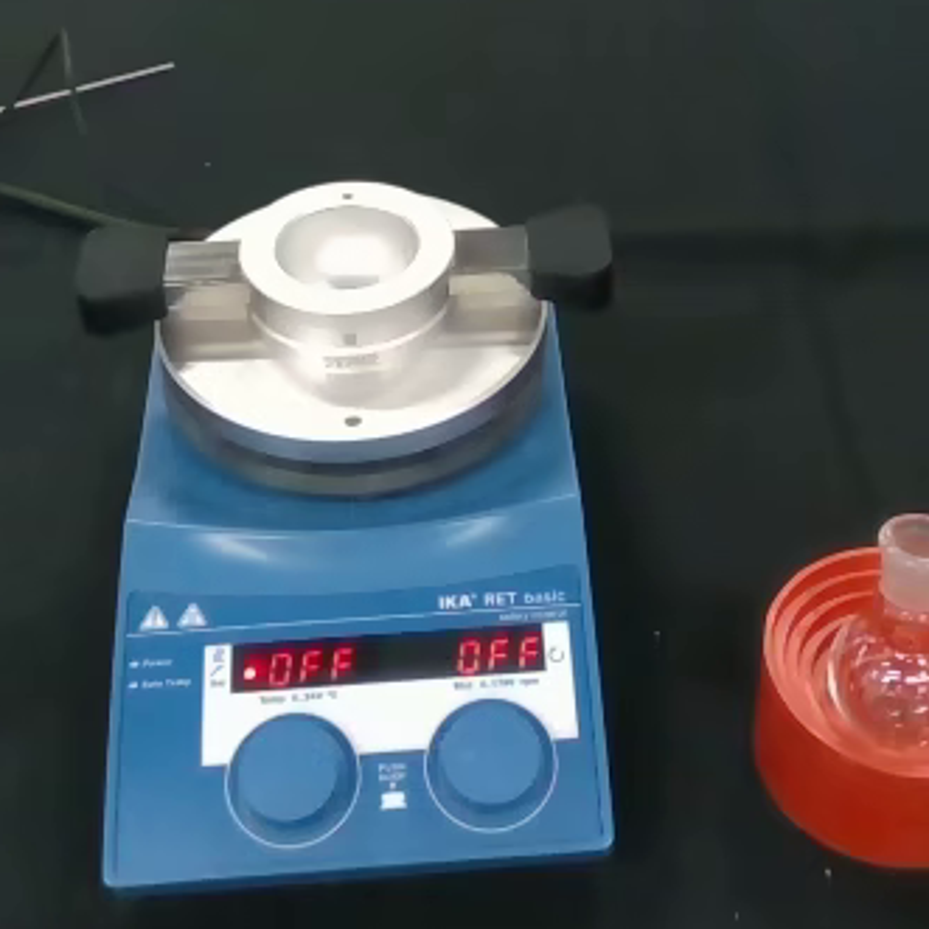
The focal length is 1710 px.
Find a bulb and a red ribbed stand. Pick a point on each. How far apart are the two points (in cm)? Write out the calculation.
Bulb: at (902, 655), depth ~ 55.7 cm
Red ribbed stand: at (877, 806), depth ~ 54.1 cm
Gap in the image plane ~ 4.6 cm
Depth gap = 55.7 - 54.1 = 1.6 cm
Straight-line distance = sqrt(gap in the image plane**2 + depth gap**2) = sqrt(4.6**2 + 1.6**2) = 4.9 cm
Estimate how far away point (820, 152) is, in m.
0.868
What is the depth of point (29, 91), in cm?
90.3
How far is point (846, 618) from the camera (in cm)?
58.1
